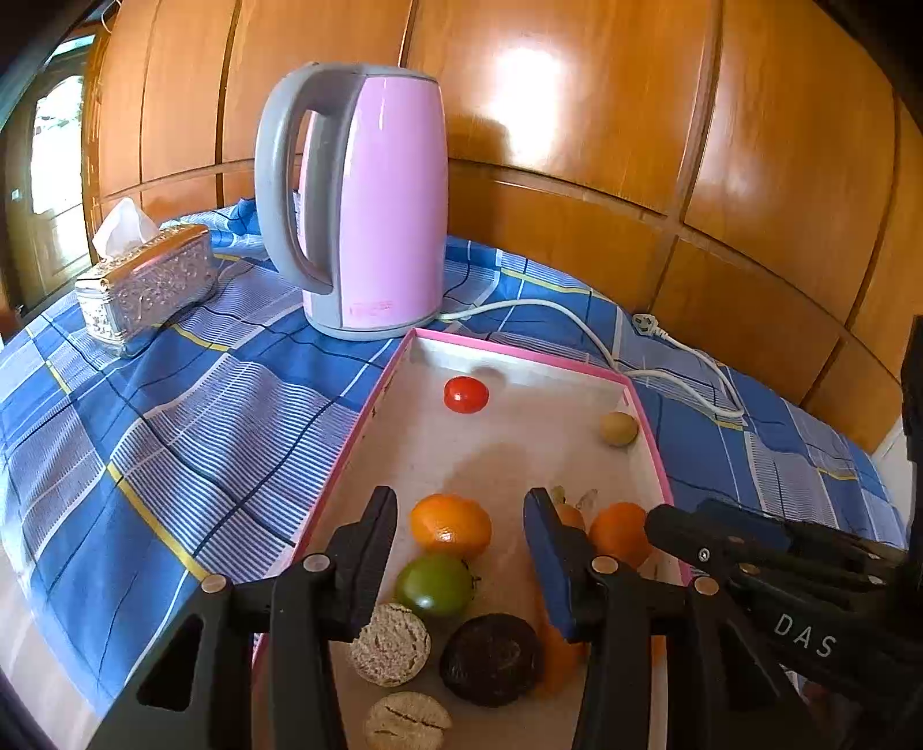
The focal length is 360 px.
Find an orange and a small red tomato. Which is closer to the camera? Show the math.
Orange: at (450, 524), depth ≈ 15.2 cm
Small red tomato: at (466, 394), depth ≈ 24.0 cm
Compare the depths: 15.2 < 24.0
Closer: orange
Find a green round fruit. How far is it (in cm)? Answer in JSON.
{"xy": [434, 584], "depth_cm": 12.9}
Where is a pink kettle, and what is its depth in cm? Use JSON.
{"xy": [363, 248], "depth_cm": 25.4}
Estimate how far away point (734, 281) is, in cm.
36.0
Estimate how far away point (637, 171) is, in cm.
32.9
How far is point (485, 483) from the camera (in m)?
0.21
